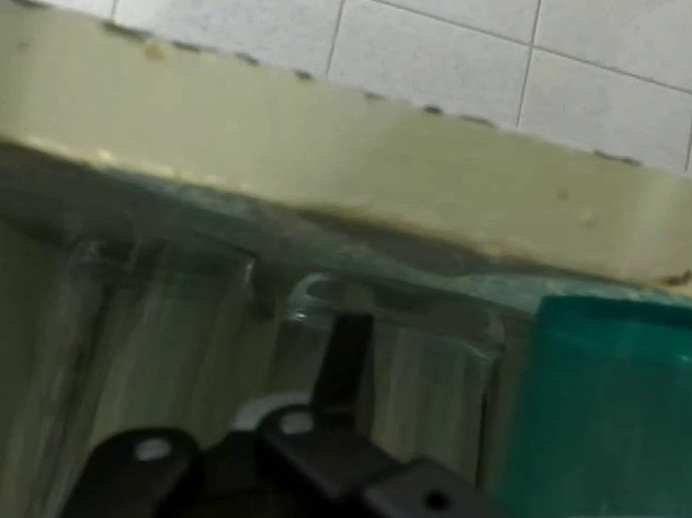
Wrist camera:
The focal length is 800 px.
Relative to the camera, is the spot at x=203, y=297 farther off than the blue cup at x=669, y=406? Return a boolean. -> True
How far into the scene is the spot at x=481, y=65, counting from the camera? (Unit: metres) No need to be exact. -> ~0.45 metres.
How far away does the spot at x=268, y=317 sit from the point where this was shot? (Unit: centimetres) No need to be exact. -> ~24 centimetres.
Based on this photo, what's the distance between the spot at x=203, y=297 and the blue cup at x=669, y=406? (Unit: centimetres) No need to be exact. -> ~14 centimetres.
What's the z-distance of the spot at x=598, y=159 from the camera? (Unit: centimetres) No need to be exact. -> ~13 centimetres.
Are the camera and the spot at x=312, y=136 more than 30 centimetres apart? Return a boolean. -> False
